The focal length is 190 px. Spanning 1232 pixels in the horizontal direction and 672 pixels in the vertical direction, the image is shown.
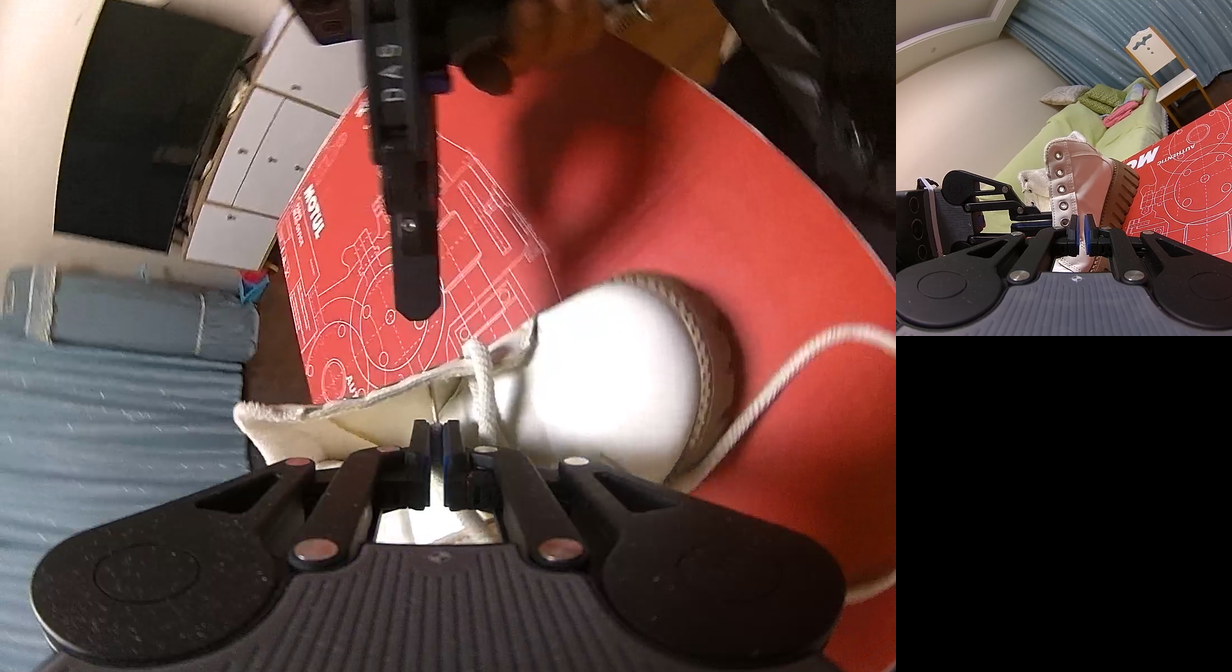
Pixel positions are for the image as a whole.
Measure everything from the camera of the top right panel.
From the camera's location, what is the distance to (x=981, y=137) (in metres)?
1.617

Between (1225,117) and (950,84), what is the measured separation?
2159mm

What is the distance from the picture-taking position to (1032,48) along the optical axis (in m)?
2.355

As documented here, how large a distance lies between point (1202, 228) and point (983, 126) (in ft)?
5.952

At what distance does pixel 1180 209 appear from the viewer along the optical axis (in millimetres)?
177

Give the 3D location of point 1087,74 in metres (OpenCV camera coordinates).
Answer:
(0.297, -1.244, 2.333)

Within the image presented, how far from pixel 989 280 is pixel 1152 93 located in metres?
2.119

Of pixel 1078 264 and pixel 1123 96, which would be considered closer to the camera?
pixel 1078 264

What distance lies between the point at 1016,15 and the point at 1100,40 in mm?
1369

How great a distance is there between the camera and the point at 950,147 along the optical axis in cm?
142.0

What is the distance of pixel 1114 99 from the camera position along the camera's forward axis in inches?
72.63

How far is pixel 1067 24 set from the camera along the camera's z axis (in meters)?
1.968

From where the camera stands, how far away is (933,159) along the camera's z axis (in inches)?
51.35

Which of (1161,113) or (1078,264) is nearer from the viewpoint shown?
(1078,264)

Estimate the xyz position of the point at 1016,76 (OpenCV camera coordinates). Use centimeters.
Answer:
(-59.1, -112.3, 214.2)

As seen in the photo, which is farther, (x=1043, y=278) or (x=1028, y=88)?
(x=1028, y=88)

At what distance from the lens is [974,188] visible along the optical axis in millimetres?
205
